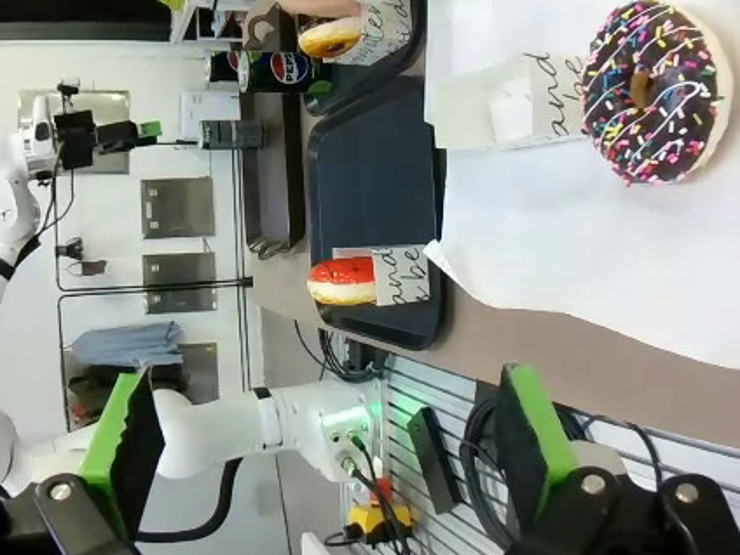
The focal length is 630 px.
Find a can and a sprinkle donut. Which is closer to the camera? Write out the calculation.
Can: pixel (262, 70), depth ≈ 77.0 cm
Sprinkle donut: pixel (657, 77), depth ≈ 26.5 cm
Comparison: 26.5 < 77.0
Closer to the camera: sprinkle donut
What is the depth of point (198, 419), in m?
0.960
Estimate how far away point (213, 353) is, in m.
4.295
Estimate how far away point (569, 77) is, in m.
0.340
